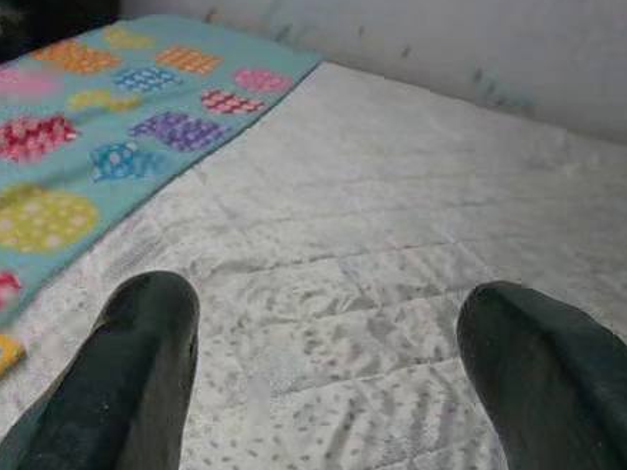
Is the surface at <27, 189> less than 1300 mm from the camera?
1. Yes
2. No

1. Yes

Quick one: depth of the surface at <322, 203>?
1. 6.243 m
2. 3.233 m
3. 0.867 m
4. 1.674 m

3. 0.867 m

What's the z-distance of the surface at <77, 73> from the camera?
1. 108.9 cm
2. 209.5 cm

1. 108.9 cm

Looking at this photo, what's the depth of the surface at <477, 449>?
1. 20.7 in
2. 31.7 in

1. 20.7 in

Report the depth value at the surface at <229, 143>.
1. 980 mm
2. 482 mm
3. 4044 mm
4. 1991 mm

1. 980 mm

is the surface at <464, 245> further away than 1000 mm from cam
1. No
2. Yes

1. No

